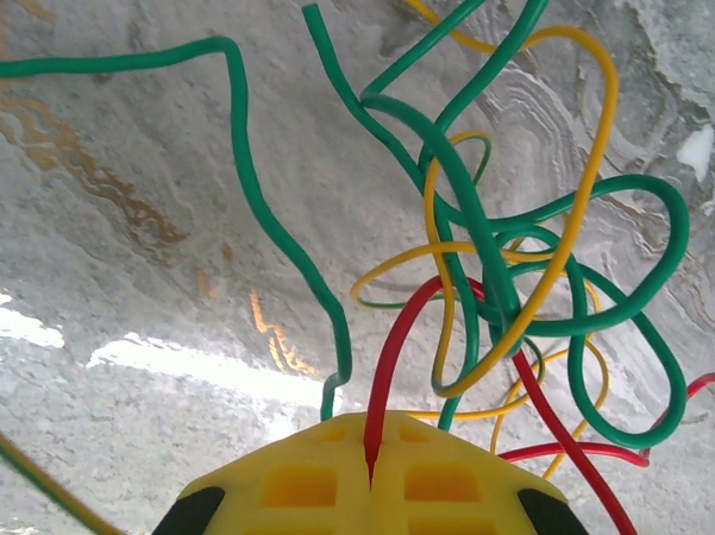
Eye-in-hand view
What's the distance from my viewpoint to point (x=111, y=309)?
About 0.109 m.
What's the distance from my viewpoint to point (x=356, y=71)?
About 0.113 m.
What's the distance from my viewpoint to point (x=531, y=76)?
About 0.133 m.
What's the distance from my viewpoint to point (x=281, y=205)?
About 0.117 m.
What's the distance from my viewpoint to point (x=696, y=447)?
About 0.252 m.
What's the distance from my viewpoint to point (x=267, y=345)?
About 0.128 m.
